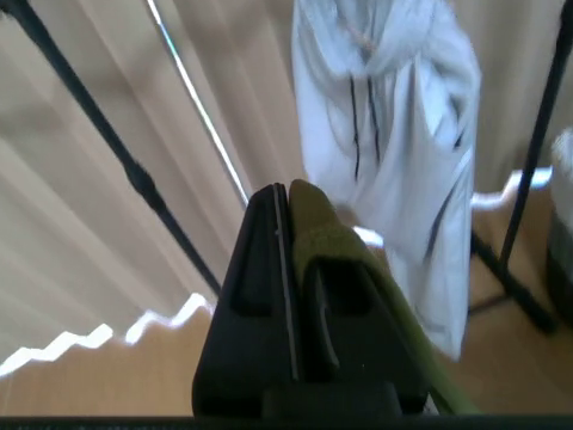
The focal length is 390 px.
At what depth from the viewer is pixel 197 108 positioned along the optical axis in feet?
2.467

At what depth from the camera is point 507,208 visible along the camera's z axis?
49.71 inches

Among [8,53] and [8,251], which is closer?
[8,53]

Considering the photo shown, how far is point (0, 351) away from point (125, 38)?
3.816 feet

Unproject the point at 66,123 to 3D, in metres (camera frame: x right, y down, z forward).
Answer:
(-0.414, -0.172, 0.693)

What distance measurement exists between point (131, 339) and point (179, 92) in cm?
94.4

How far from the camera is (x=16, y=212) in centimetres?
82.0

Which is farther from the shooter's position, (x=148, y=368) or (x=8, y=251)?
(x=148, y=368)

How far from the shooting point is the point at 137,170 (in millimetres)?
554

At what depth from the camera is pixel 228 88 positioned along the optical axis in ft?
2.461

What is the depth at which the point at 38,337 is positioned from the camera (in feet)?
3.915

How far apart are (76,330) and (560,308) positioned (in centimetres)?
139.9

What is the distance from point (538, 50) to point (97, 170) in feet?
3.215

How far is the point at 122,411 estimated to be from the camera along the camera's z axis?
3.871 feet

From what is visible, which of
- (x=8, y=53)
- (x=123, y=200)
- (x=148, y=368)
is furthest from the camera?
(x=148, y=368)

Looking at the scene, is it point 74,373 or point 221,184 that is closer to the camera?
point 221,184

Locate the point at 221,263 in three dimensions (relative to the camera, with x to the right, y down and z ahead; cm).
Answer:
(-19.7, 14.4, 115.1)

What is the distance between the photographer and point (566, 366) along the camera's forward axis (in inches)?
39.55

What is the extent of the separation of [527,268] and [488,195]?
231mm

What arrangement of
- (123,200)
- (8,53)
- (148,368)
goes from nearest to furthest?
(8,53), (123,200), (148,368)

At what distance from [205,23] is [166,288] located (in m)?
0.783

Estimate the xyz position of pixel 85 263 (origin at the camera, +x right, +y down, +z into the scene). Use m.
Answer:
(-0.538, 0.129, 0.993)

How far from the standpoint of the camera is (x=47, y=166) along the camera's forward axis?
752 millimetres
